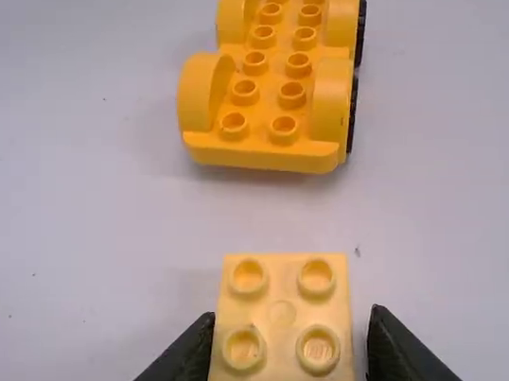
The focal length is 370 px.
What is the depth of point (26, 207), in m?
0.132
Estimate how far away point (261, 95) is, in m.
0.125
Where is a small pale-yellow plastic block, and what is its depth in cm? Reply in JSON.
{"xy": [281, 351], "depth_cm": 7.9}
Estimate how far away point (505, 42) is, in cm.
16.8
